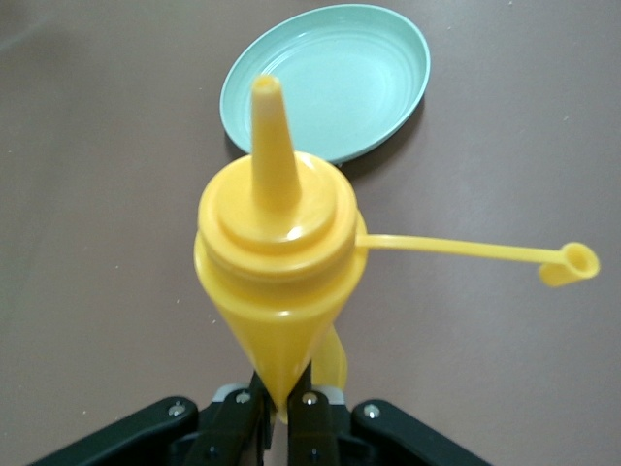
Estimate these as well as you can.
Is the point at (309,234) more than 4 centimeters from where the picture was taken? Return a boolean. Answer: True
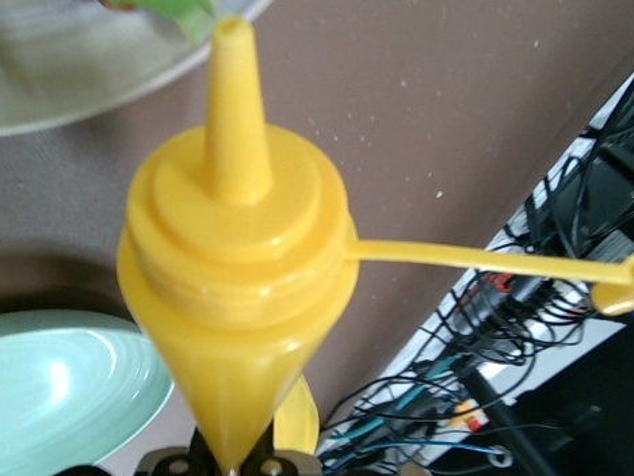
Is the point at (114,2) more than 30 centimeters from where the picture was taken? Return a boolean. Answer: False
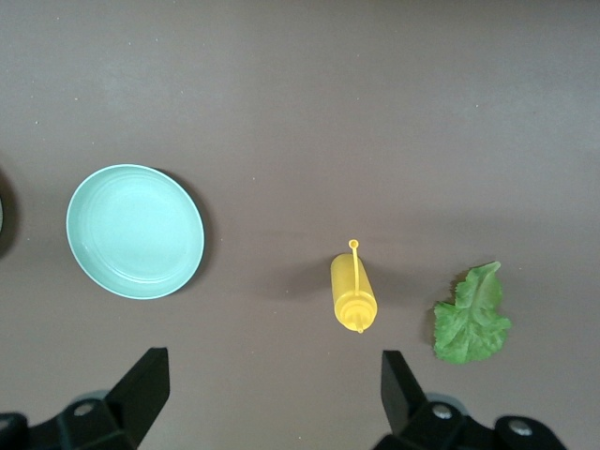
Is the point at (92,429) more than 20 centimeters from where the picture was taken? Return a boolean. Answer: False
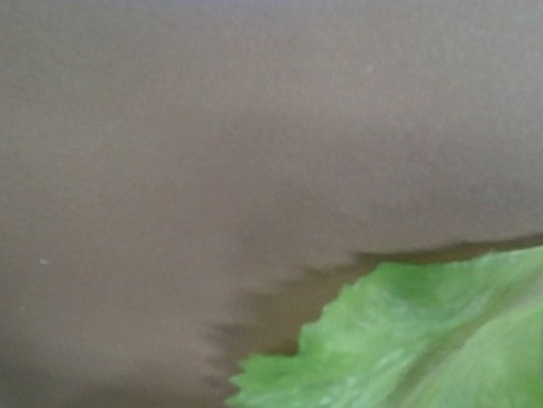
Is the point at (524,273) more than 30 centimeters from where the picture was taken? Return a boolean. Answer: False
